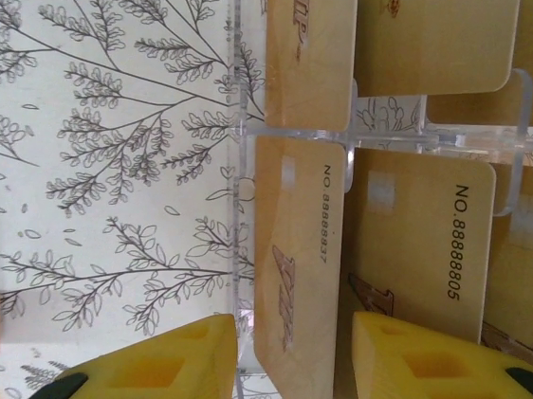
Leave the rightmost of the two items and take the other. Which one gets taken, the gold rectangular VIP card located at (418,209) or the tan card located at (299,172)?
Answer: the tan card
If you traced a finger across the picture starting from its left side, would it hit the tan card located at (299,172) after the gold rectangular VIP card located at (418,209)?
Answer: no
